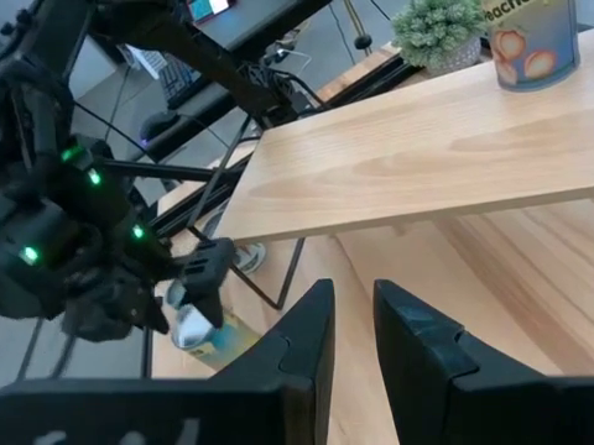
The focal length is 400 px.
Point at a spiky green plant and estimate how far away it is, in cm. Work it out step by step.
Position in the image: (437, 24)
Endpoints: (395, 33), (477, 33)
Size in the image = 477 - 395 = 82 px
Real size ≈ 12.5 cm
Distance from the camera = focal length * real size / size in the image = 400 * 12.5 / 82 = 61.0 cm
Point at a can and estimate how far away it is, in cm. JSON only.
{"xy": [533, 31], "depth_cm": 31.6}
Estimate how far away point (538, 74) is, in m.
0.34
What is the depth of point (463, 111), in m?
0.38
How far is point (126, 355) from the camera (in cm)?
63.5
